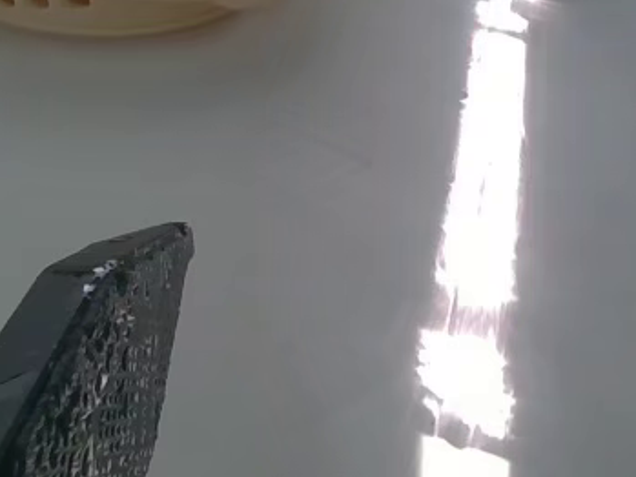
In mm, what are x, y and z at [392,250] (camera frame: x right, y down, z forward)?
(17, 3, 167)

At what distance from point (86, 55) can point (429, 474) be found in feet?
0.40

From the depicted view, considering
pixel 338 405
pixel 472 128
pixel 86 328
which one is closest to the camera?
pixel 86 328

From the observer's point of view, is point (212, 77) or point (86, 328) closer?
point (86, 328)

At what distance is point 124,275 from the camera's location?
0.08 meters

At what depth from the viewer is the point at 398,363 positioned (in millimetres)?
154

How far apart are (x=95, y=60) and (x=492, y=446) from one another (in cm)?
12.4

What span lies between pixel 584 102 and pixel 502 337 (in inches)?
3.25

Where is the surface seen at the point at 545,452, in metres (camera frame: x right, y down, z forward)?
(0.047, 0.044, 0.149)

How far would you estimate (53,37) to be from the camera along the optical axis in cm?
17.2

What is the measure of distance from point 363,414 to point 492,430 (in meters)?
0.03

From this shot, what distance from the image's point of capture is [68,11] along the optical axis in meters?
0.17

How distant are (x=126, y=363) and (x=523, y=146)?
0.456 ft

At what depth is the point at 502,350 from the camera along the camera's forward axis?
160 mm

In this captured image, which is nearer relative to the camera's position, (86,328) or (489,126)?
(86,328)

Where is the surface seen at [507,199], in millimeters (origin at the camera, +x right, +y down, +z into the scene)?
(48, -10, 180)

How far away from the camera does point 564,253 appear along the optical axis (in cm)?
17.5

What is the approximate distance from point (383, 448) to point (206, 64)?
3.92 inches

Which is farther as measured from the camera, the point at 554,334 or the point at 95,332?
the point at 554,334

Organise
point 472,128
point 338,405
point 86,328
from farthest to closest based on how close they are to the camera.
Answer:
1. point 472,128
2. point 338,405
3. point 86,328

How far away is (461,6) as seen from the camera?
21.2cm

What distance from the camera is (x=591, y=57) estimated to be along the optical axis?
21.3 centimetres

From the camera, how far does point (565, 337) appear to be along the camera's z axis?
16.3 centimetres
